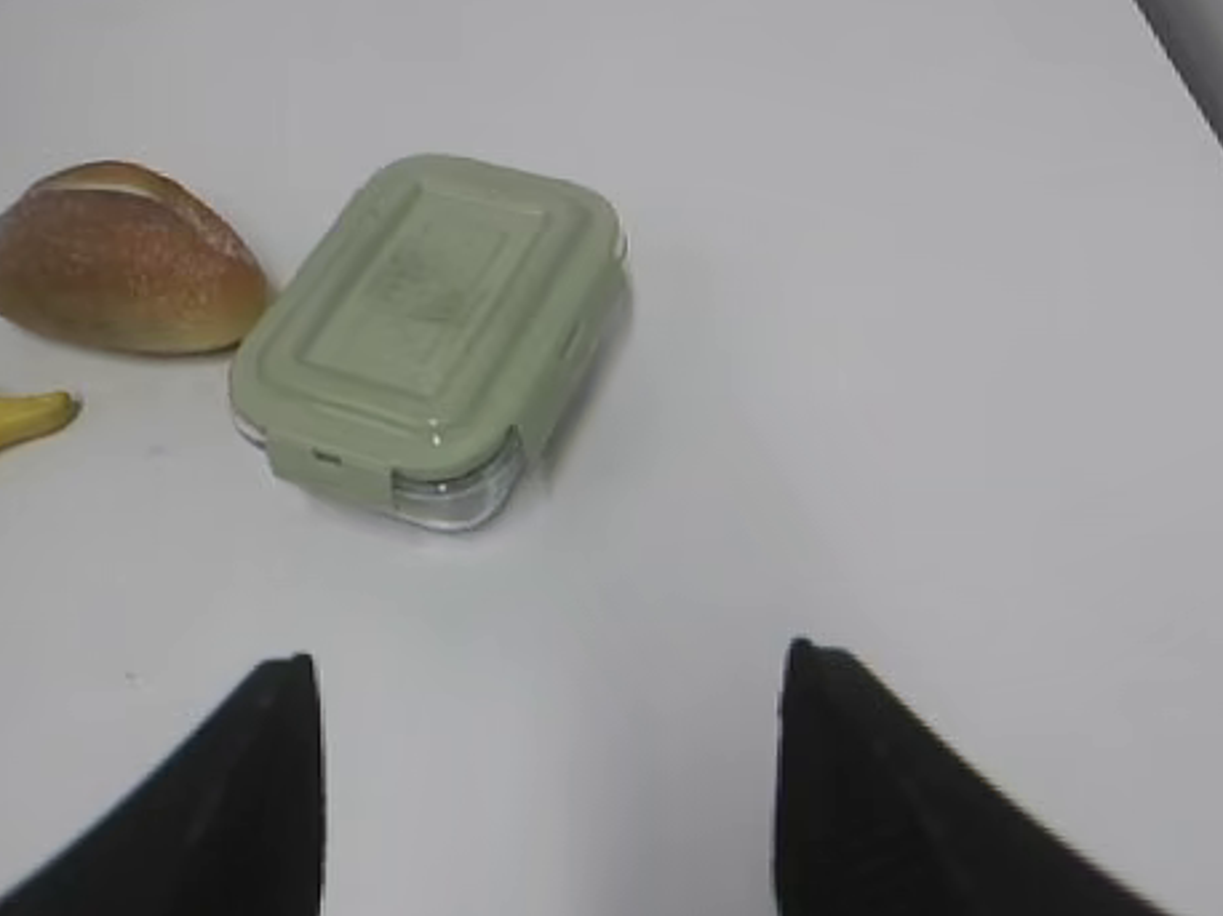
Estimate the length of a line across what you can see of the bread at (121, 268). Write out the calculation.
True span: about 7.1 cm
Edges: (111, 349), (134, 166)
Span in pixels = sqrt((134 - 111)^2 + (349 - 166)^2) = 184 px
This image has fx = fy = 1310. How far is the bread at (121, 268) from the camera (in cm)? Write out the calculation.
Distance from the camera = focal length * true span / span in pixels = 1310 * 7.1 / 184 = 50.5 cm
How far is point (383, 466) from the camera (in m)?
0.413
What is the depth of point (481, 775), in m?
0.404
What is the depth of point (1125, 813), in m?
0.382
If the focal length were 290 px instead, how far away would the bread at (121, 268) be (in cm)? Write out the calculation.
Distance from the camera = focal length * true span / span in pixels = 290 * 7.1 / 184 = 11.2 cm
